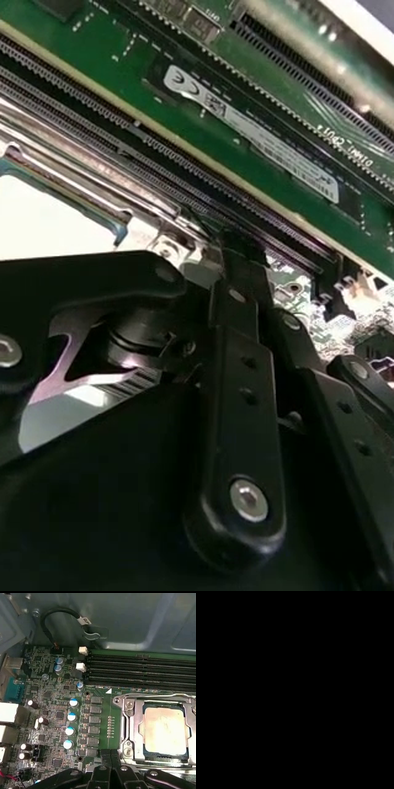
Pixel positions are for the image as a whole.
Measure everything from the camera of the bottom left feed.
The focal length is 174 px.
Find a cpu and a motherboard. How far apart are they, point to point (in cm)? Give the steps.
Cpu: pixel (166, 729), depth ≈ 16.5 cm
Motherboard: pixel (61, 712), depth ≈ 17.9 cm
Gap across the image ≈ 10.4 cm
Depth gap = 17.9 - 16.5 = 1.4 cm
Total distance = √(gap across the image² + depth gap²) = √(10.4² + 1.4²) = 10.5 cm
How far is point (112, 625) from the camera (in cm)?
17.4
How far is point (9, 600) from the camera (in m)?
0.126
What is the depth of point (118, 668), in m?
0.193
